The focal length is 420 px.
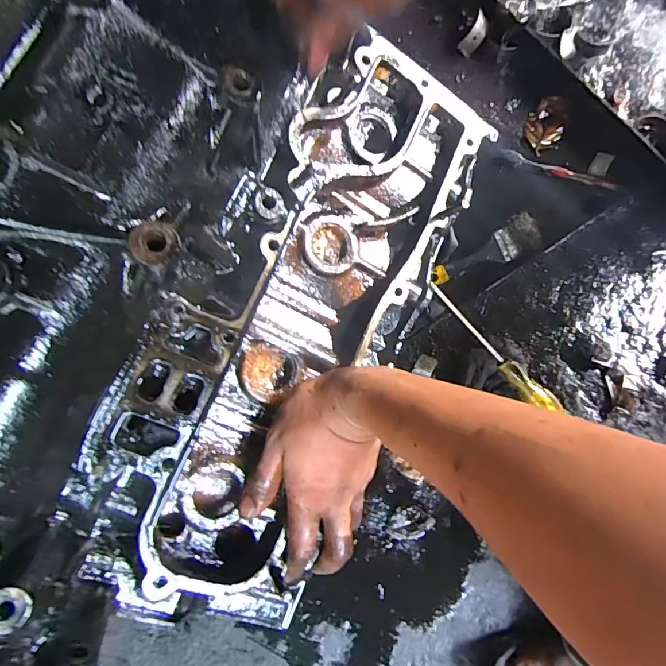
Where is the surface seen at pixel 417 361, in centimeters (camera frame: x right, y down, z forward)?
(11.1, 3.7, 55.4)

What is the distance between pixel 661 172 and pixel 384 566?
2.066ft

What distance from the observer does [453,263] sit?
56.1cm

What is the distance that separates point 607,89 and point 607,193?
0.19 metres

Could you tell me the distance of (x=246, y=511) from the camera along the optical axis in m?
0.30

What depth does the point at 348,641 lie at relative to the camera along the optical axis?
487mm

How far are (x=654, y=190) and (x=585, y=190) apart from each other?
8.6cm

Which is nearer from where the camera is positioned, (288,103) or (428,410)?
(428,410)

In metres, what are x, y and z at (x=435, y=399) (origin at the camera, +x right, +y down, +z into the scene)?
(0.053, 0.035, 0.219)

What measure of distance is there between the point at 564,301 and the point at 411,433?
17.97 inches

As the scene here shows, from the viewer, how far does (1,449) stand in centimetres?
19.4

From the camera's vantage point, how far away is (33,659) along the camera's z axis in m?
0.19

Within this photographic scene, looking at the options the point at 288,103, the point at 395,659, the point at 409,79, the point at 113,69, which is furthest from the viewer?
the point at 395,659

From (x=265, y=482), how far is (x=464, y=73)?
0.66 m

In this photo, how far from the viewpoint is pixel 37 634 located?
199 millimetres

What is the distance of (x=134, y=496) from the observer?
28.4 cm

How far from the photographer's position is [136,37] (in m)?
0.22

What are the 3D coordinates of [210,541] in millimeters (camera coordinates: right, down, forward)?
(-90, 153, 309)

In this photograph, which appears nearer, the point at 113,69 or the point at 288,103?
the point at 113,69

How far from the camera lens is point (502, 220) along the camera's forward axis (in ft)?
1.86

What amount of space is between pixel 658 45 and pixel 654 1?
0.304ft

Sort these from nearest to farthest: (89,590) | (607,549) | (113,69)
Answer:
1. (607,549)
2. (113,69)
3. (89,590)

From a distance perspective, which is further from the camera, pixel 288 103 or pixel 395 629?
pixel 395 629
